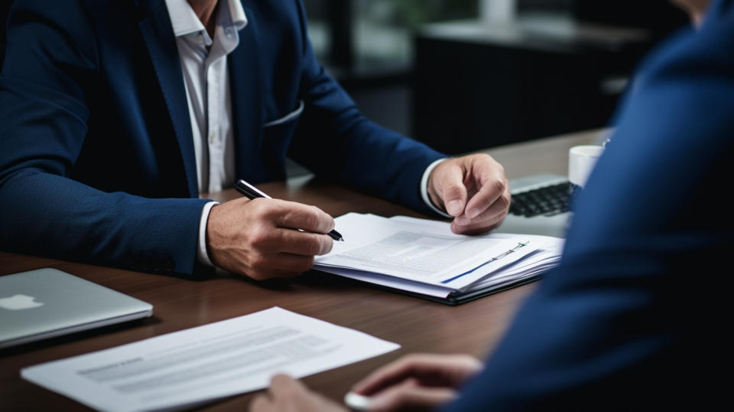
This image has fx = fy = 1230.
What is the distance between the camera and the paper on desk seen at (204, 362)?
Answer:
1.03 m
How far from the camera would you say the shirt cuff seen at (203, 235) is?
Answer:
1.26 m
Say how far the black pen seen at (260, 194) is from the silver laptop seen at (538, 206).
Answer:
0.39 m
Between the spot at (62, 145) and the spot at (677, 82), which is at greater depth?
Answer:
the spot at (62, 145)
